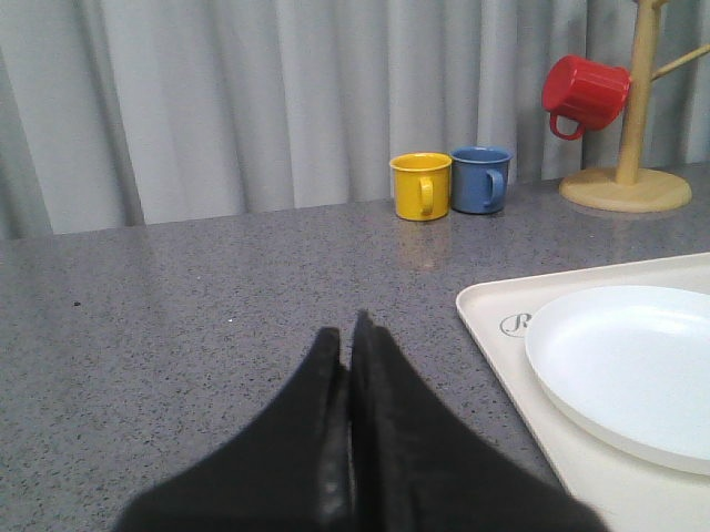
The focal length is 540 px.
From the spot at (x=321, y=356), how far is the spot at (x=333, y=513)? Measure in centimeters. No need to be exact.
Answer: 4 centimeters
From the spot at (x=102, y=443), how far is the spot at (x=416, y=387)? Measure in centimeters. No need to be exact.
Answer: 33 centimeters
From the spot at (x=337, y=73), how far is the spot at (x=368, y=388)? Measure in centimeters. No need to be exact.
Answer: 65 centimeters
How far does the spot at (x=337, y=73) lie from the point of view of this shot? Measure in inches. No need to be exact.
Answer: 27 inches
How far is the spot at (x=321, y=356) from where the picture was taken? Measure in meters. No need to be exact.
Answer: 0.11 meters
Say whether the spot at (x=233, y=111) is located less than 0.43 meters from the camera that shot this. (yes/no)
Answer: No
